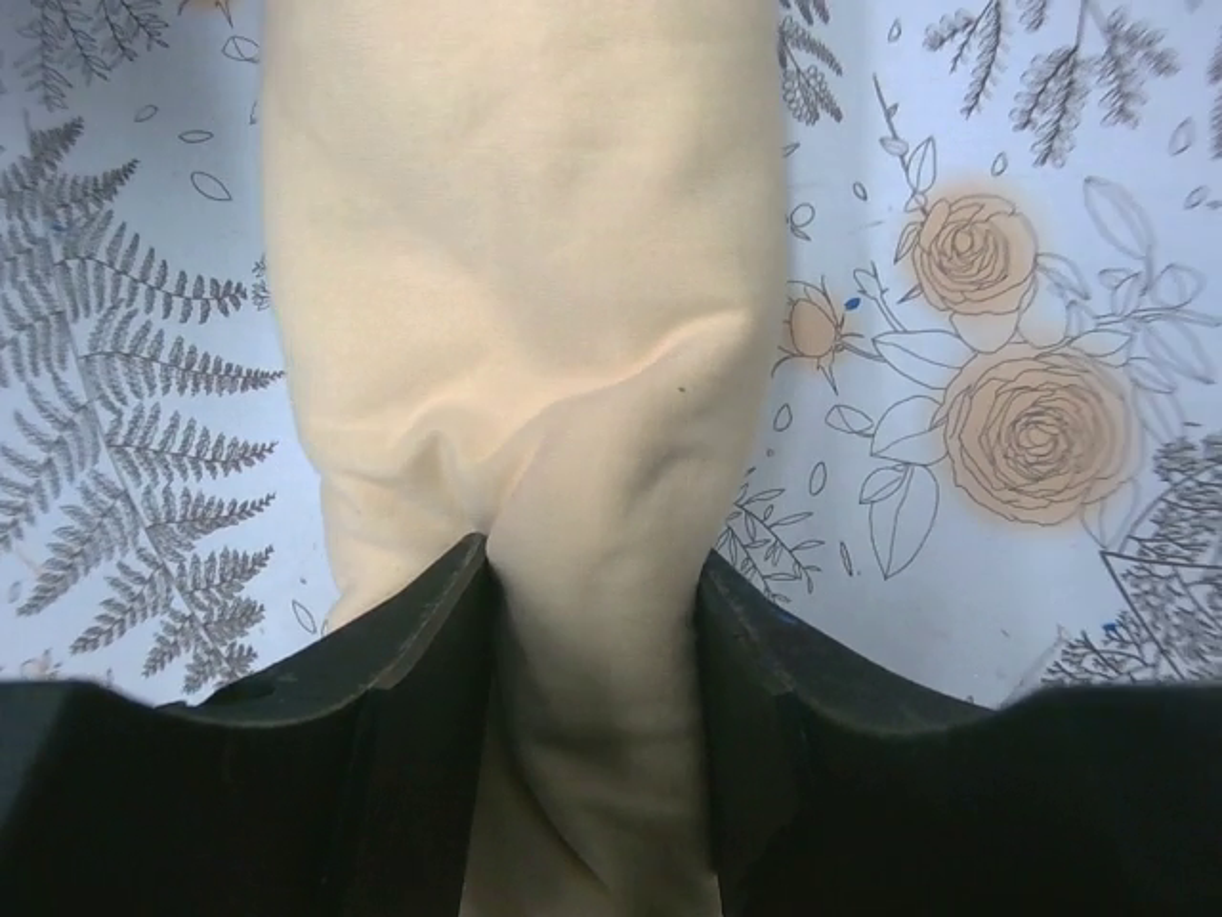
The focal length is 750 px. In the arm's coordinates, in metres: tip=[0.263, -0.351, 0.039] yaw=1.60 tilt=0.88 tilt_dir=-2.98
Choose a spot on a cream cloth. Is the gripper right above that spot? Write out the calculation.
Cream cloth: at (527, 191)
Where the gripper would land: (589, 556)
Gap right in the image ≈ -0.008 m
Gap up in the image ≈ 0.066 m
Image right, in the arm's axes = (cos(yaw), sin(yaw)) = (cos(1.60), sin(1.60)) = (-0.029, 1.000)
Image up, in the arm's axes = (-sin(yaw), cos(yaw)) = (-1.000, -0.029)
Move = gap right * image right + gap up * image up = -0.008 * (-0.029, 1.000) + 0.066 * (-1.000, -0.029) = (-0.066, -0.010) m
Goal = tip + move = (0.263, -0.351) + (-0.066, -0.010) = (0.197, -0.361) m
Distance to move = sqrt((-0.066)^2 + (-0.010)^2) = 0.067 m
Lined up (within 0.02 m)? 0.067 >= 0.02, so no
